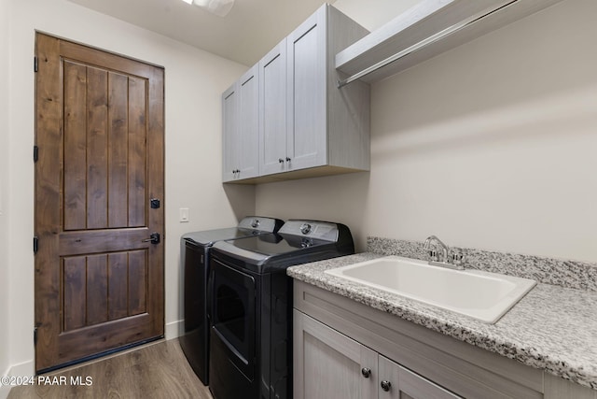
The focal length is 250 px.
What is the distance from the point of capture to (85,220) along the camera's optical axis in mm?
1909

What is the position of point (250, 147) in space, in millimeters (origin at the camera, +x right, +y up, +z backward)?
(-395, 429, -2057)

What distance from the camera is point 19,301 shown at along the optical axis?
168cm

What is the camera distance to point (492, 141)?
1.13m

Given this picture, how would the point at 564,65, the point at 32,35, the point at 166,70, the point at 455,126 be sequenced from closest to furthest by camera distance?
the point at 564,65
the point at 455,126
the point at 32,35
the point at 166,70

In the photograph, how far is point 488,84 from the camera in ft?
3.74

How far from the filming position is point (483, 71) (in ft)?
3.79

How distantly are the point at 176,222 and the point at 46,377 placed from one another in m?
1.32

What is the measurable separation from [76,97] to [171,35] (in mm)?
944

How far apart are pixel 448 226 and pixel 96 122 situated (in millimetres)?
2542

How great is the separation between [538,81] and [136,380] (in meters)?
2.77

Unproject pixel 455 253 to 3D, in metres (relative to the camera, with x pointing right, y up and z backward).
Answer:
(0.77, -0.26, -1.22)

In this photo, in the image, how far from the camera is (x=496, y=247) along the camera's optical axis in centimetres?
112

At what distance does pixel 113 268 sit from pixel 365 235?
6.51ft

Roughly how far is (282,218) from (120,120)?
5.18 ft

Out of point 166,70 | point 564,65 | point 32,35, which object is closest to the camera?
point 564,65

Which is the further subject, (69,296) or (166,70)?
(166,70)

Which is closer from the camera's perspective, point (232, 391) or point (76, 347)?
point (232, 391)

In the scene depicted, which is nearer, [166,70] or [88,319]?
[88,319]

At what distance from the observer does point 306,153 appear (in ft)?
4.90

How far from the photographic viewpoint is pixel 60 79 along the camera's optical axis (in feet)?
5.98

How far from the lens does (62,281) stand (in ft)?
5.98

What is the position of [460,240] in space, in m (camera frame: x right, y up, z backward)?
(0.80, -0.20, -1.23)
